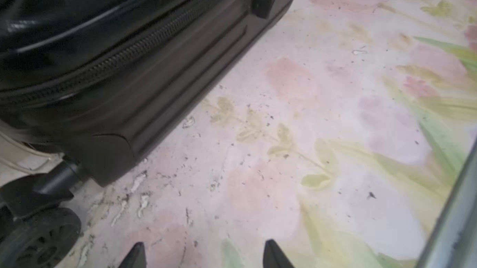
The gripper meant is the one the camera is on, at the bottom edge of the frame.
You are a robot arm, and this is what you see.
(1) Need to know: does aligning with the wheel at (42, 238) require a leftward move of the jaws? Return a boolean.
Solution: true
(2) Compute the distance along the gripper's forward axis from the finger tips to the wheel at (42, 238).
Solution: 3.8 cm
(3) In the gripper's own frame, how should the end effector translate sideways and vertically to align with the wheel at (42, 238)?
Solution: left: 10.4 cm, then down: 3.9 cm
